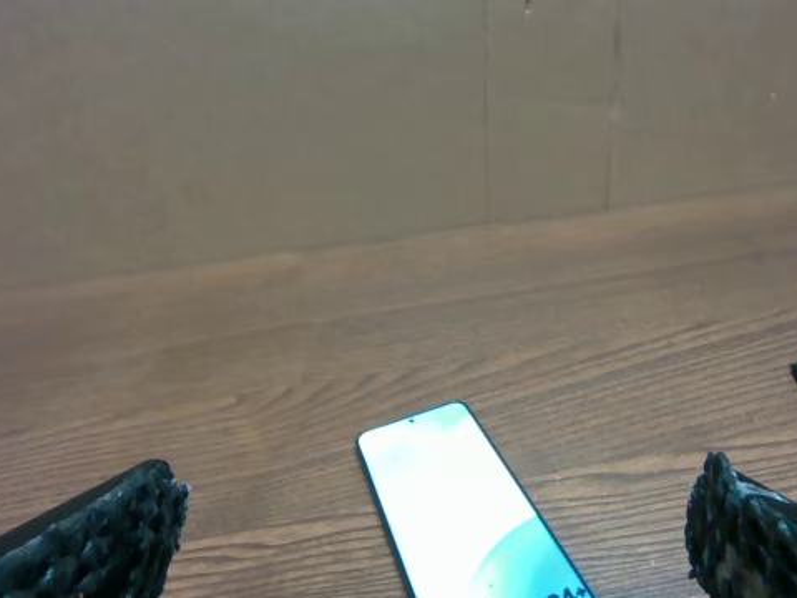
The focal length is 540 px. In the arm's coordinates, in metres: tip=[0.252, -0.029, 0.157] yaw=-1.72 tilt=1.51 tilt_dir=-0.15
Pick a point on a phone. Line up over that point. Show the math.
Phone: pixel (467, 517)
Where the gripper would land: below the picture
Error right in the picture: about 0.004 m
Error up in the picture: about 0.121 m
Picture right, in the arm's axes = (cos(yaw), sin(yaw)) = (cos(-1.72), sin(-1.72)) = (-0.149, -0.989)
Picture up, in the arm's axes = (-sin(yaw), cos(yaw)) = (0.989, -0.149)
Move = error right * picture right + error up * picture up = 0.004 * (-0.149, -0.989) + 0.121 * (0.989, -0.149) = (0.119, -0.022) m
New position = tip + move = (0.252, -0.029) + (0.119, -0.022) = (0.371, -0.051) m
Length of the move = sqrt(0.119^2 + (-0.022)^2) = 0.121 m
Already lined up (within 0.02 m)? 0.121 >= 0.02, so no
